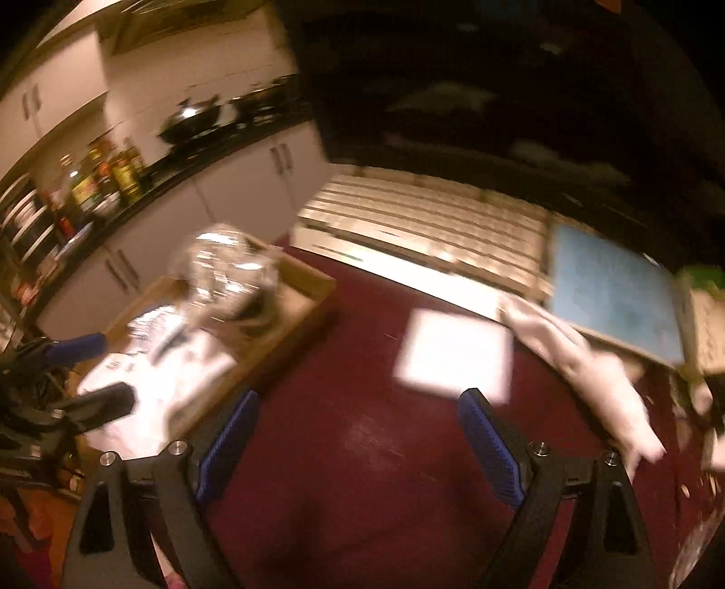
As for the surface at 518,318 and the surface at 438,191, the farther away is the surface at 438,191.
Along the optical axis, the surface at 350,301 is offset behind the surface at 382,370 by two inches.
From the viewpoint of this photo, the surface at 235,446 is three inches away.
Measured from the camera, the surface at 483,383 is seven inches away.
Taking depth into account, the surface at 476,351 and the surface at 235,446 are seven inches apart.
